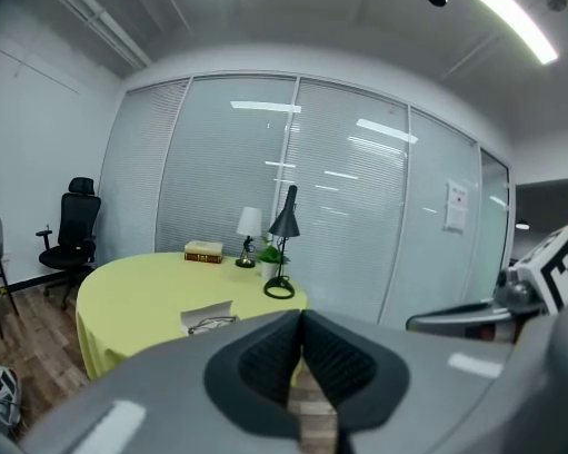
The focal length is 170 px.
Can you tell how far the point at x=190, y=227 is from the camera?
Answer:
I'd say 1.36 metres.
is the camera less than 0.23 metres away from the case seen at x=208, y=321
(Y/N)
Answer:
N
How long would a straight line from the case seen at x=208, y=321 to the point at x=178, y=160 be?
Answer:
Around 1.48 metres, point to point.
What depth does the camera see the point at x=178, y=160 at?
Answer:
Estimated at 1.35 metres.
Tell me the distance from the viewpoint to the point at x=272, y=200.
Answer:
About 1.32 metres.
